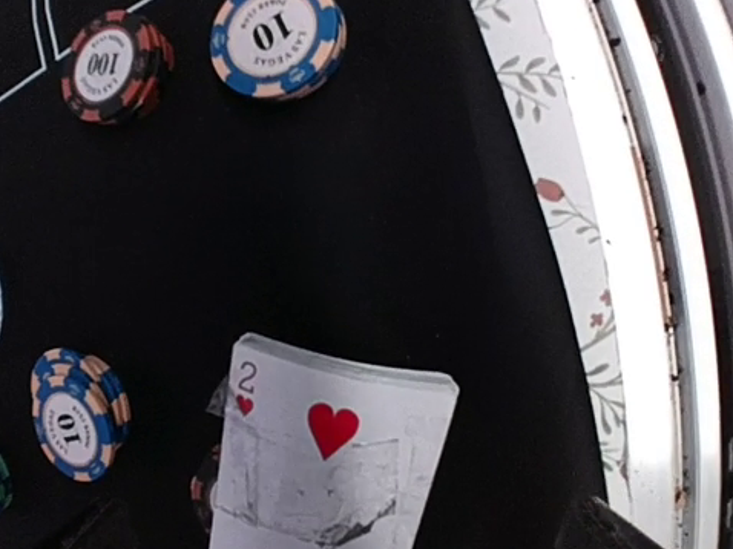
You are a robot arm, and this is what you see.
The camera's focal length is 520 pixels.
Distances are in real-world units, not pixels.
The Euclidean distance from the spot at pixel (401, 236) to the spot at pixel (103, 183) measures 10.6 centimetres.
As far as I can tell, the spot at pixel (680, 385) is 13.6 centimetres from the camera.
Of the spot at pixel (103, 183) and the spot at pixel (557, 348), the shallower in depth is the spot at pixel (557, 348).
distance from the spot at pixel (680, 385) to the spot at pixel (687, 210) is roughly 5.2 centimetres
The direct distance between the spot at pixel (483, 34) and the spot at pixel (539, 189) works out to 4.7 centimetres.
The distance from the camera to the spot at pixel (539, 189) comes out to 13.5 centimetres.
